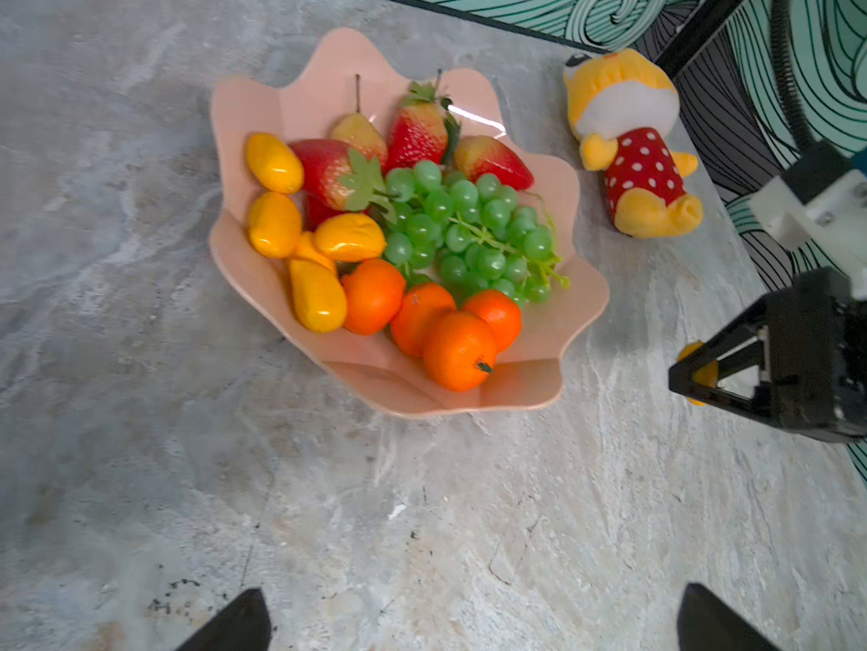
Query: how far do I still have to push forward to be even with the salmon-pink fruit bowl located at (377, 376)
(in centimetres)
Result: 14.1 centimetres
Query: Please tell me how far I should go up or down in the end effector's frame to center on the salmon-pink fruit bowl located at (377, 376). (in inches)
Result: down: 0.9 inches
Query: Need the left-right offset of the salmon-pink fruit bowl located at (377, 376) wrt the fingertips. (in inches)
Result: left: 2.0 inches
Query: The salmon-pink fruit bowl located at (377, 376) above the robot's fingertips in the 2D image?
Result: yes
